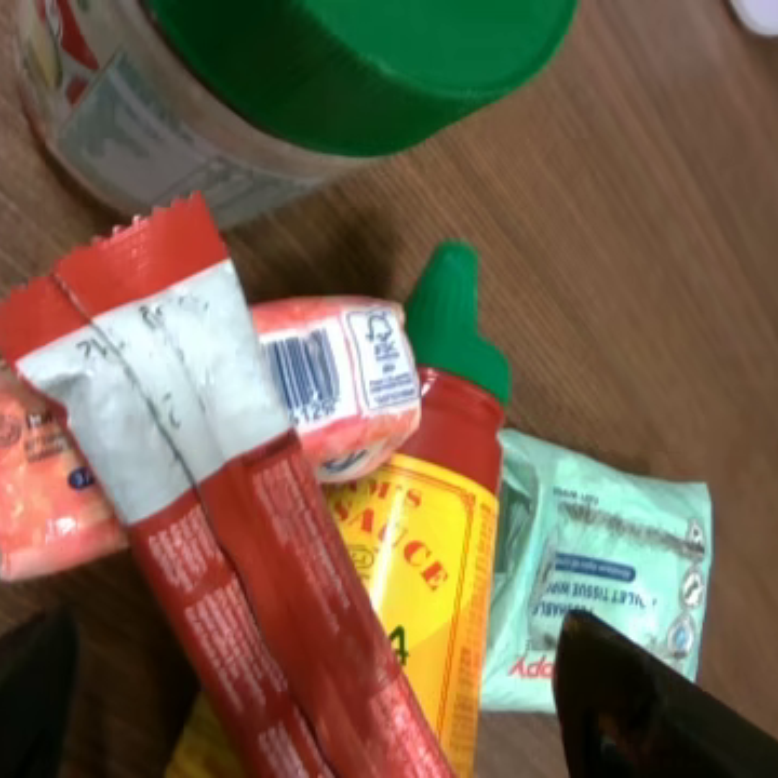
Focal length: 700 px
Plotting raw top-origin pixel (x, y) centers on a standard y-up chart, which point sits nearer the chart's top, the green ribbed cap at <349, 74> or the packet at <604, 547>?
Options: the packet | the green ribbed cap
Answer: the packet
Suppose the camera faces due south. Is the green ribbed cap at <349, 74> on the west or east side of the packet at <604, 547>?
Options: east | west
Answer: east
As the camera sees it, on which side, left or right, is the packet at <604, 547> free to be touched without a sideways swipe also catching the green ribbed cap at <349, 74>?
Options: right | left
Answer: right
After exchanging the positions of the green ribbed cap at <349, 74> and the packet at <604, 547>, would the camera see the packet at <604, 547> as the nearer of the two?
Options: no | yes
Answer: yes
